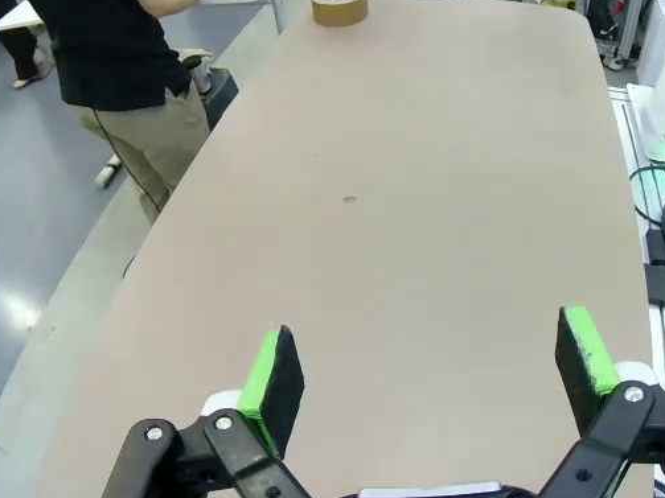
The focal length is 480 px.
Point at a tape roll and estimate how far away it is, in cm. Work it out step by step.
Position in the image: (339, 5)
Endpoints: (312, 5), (368, 5)
Apparent size = 368 − 312 = 56 px
Real size ≈ 10.7 cm
Distance = focal length × real size ÷ apparent size = 480 × 10.7 ÷ 56 = 91.7 cm
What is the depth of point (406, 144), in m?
0.645
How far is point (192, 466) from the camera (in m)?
0.087
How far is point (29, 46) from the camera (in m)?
2.466
